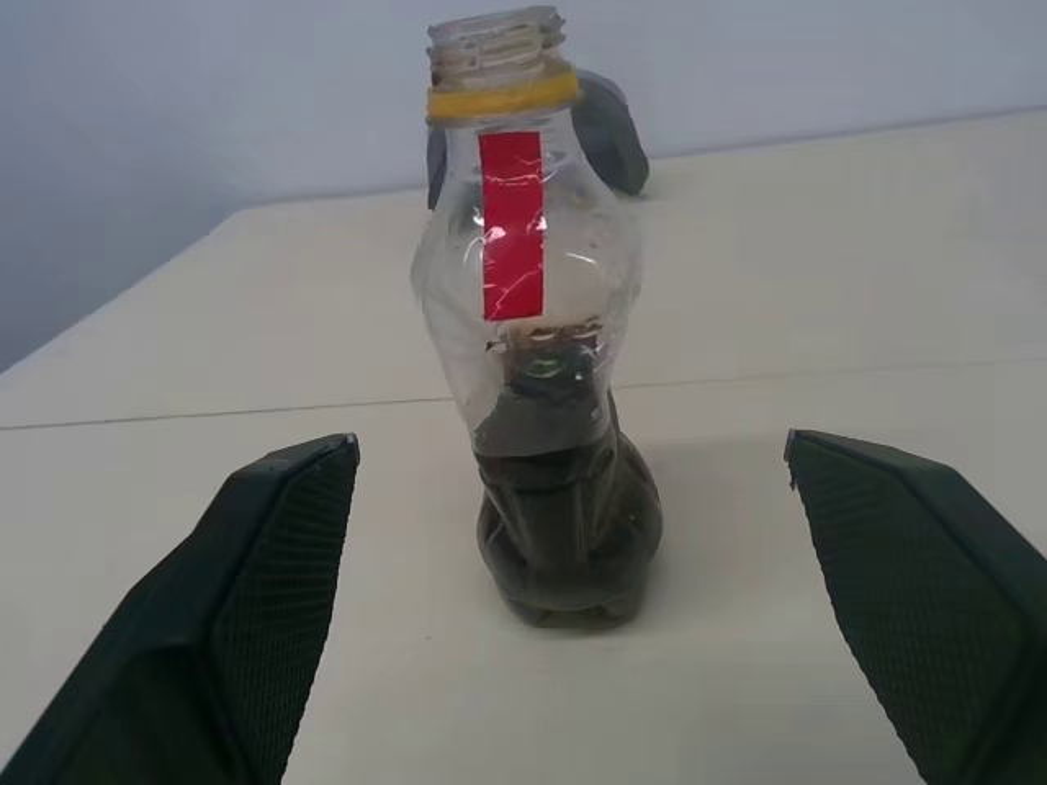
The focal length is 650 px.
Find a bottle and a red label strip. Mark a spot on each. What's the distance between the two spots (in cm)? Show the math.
Bottle: at (525, 270), depth ≈ 12.5 cm
Red label strip: at (511, 156), depth ≈ 12.1 cm
Difference across the image ≈ 2.1 cm
Depth difference = 12.5 − 12.1 = 0.4 cm
Total distance = √(difference across the image² + depth difference²) = √(2.1² + 0.4²) = 2.1 cm
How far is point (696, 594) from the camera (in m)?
0.178
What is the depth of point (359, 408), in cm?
28.6
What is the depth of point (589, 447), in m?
0.143
